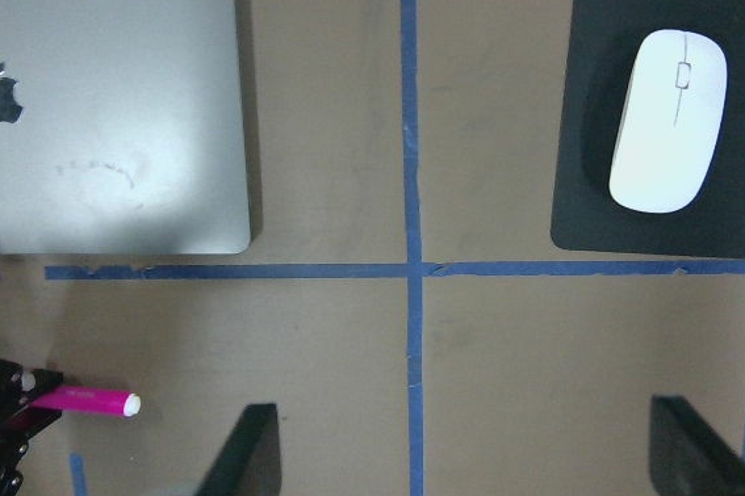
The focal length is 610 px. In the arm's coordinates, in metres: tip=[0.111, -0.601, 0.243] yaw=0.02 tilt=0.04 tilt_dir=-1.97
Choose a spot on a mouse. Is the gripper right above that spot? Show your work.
Mouse: at (670, 121)
Going straight down, the gripper lands at: (441, 232)
Offset right in the image ≈ 0.137 m
Offset up in the image ≈ 0.072 m
Image right, in the arm's axes = (cos(yaw), sin(yaw)) = (cos(0.02), sin(0.02)) = (1.000, 0.020)
Image up, in the arm's axes = (-sin(yaw), cos(yaw)) = (-0.020, 1.000)
Move = offset right · image right + offset up · image up = 0.137 · (1.000, 0.020) + 0.072 · (-0.020, 1.000) = (0.136, 0.075) m
New position = tip + move = (0.111, -0.601) + (0.136, 0.075) = (0.247, -0.526) m
Length of the move = √(0.136² + 0.075²) = 0.155 m
Lined up (within 0.02 m)? 0.155 ≥ 0.02, so no
